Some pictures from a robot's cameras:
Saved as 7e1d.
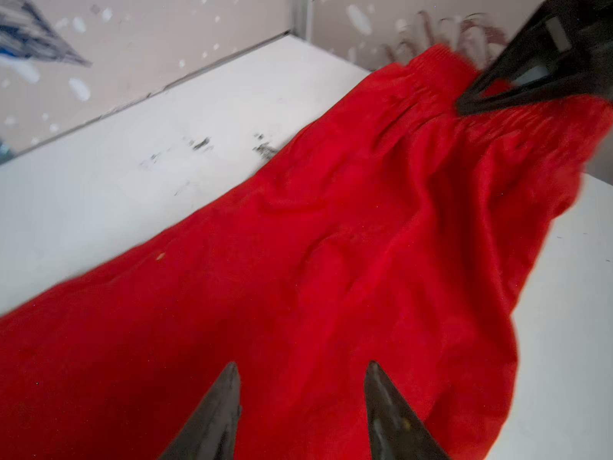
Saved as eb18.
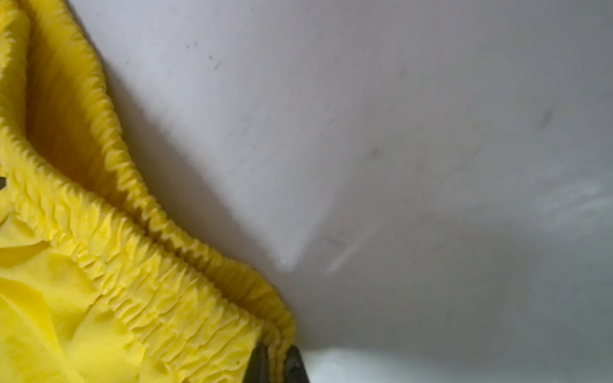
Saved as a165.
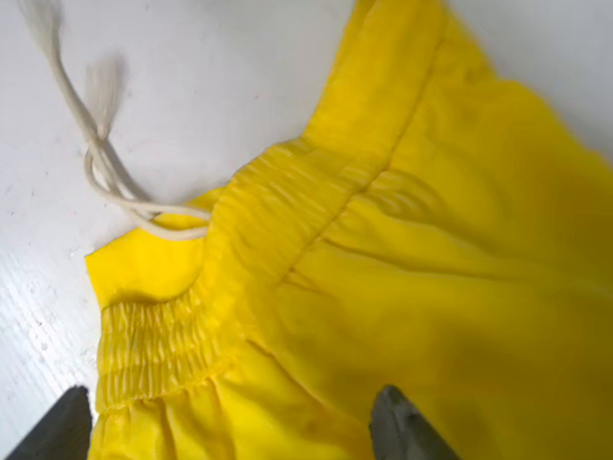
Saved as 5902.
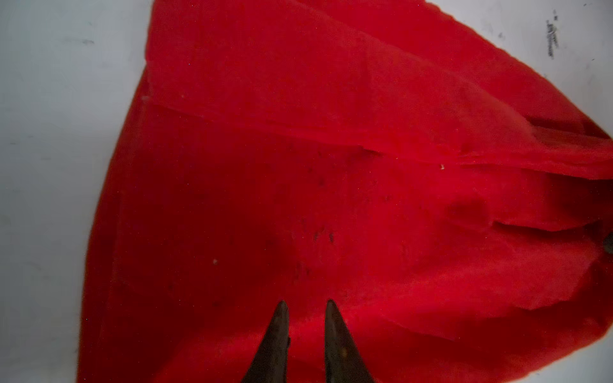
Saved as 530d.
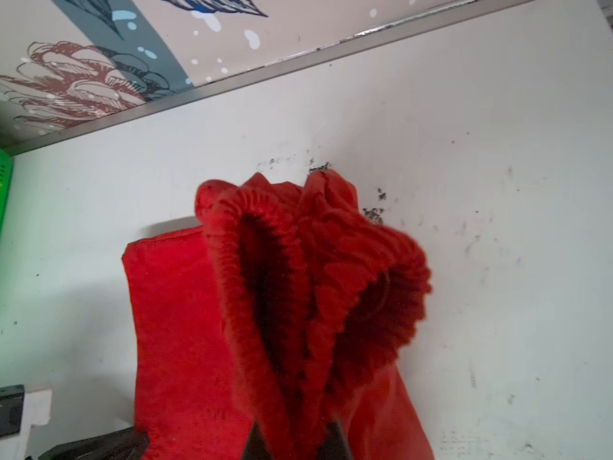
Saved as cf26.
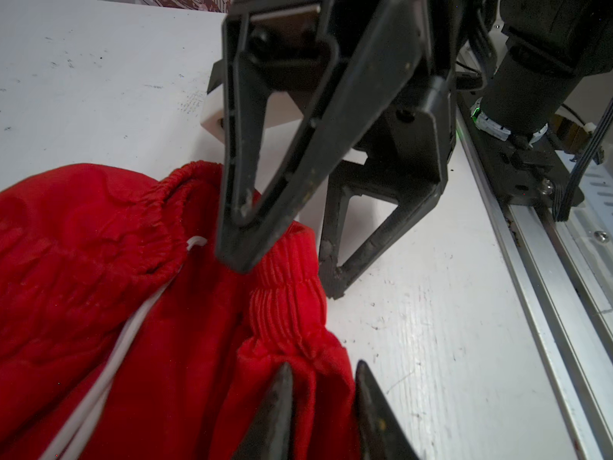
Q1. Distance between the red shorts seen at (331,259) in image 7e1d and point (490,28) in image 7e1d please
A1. about 434 millimetres

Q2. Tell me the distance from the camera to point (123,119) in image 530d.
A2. about 493 millimetres

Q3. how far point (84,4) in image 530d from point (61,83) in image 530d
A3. about 142 millimetres

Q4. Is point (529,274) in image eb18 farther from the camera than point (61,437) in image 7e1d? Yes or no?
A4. no

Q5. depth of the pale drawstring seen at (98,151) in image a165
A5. about 231 millimetres

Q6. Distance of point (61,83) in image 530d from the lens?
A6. about 449 millimetres

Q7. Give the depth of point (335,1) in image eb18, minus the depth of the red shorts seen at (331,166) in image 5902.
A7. -75 millimetres

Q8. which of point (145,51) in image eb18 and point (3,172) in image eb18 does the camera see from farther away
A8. point (3,172) in image eb18

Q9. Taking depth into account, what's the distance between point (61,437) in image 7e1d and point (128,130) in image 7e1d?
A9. about 329 millimetres

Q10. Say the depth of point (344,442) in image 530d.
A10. about 73 millimetres

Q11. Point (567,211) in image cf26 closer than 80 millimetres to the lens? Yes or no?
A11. no

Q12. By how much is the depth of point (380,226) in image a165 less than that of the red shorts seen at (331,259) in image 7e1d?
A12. 59 millimetres

